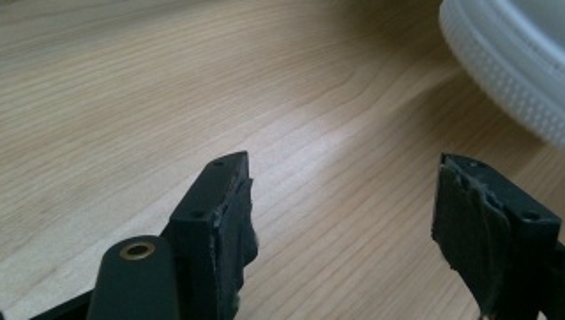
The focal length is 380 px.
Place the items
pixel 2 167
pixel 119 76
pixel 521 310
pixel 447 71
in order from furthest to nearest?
pixel 447 71 > pixel 119 76 > pixel 2 167 > pixel 521 310

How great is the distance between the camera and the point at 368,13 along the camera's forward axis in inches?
9.16

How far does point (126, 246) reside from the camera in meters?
0.071

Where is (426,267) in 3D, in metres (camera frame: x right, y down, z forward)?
(0.064, 0.048, 0.163)

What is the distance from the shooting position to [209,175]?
89mm

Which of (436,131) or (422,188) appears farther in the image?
(436,131)

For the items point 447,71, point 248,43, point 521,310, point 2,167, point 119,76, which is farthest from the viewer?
point 447,71

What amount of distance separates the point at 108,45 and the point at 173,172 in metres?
0.067

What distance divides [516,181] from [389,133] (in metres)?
0.079

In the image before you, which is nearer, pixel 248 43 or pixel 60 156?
pixel 60 156

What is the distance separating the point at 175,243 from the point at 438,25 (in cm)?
23.7

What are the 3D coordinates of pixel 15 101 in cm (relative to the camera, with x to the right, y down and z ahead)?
(-10.1, -2.2, 15.1)

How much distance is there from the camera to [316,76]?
0.198m

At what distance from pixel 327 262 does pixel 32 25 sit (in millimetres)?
158

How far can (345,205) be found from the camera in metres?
0.167

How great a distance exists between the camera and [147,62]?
17.4cm

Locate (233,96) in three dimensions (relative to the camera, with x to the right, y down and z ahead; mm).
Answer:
(-22, -29, 178)

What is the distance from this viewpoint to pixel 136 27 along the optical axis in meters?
0.182

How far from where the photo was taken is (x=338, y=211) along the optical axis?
0.541 feet

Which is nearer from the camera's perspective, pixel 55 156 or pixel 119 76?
pixel 55 156

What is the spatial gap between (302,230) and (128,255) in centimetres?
9.6

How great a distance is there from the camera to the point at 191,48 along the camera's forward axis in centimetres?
18.4

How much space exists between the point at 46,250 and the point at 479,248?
0.131 metres
